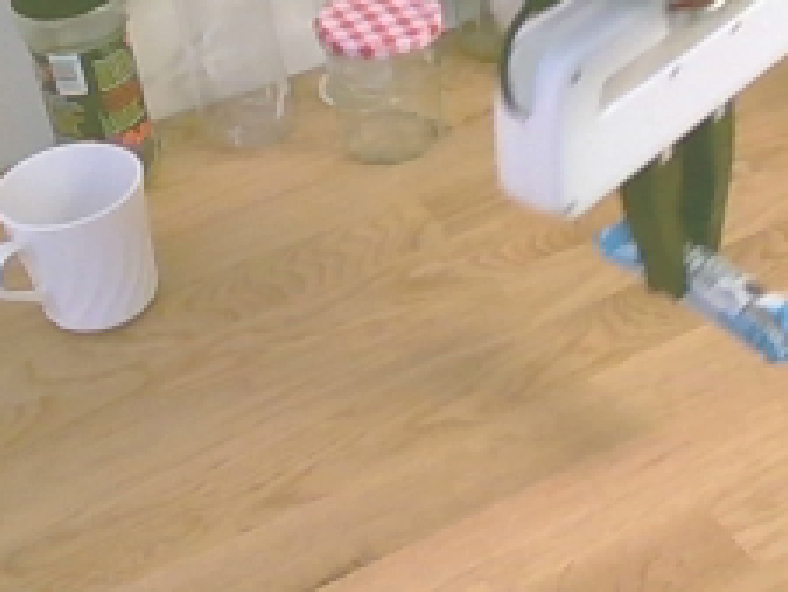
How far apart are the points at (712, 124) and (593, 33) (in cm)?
11.8
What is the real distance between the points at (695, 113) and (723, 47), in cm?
3.1
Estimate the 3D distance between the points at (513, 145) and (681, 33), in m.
0.087
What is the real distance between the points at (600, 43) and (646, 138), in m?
0.060
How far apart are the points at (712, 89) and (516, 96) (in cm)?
11.3
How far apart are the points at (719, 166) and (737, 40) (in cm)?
6.6
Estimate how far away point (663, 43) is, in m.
0.562
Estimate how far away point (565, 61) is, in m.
0.518
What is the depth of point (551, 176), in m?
0.539
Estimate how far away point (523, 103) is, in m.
0.528
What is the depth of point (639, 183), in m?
0.619
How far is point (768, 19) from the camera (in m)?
0.612
